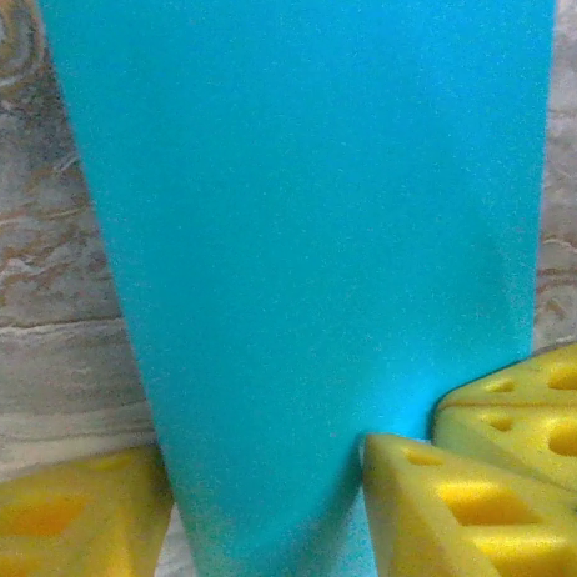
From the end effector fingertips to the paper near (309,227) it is 0.047 meters.
